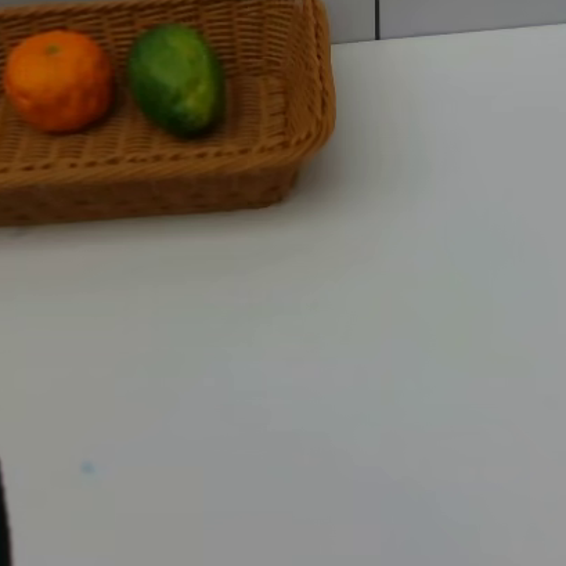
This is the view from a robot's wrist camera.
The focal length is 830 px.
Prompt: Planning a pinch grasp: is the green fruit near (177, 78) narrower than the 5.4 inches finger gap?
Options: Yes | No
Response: Yes

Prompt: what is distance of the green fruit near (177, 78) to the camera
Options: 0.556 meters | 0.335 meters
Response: 0.556 meters

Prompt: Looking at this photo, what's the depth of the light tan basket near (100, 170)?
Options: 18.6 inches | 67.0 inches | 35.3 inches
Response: 18.6 inches

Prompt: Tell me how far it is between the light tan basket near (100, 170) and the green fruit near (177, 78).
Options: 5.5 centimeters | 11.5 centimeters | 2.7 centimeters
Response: 11.5 centimeters

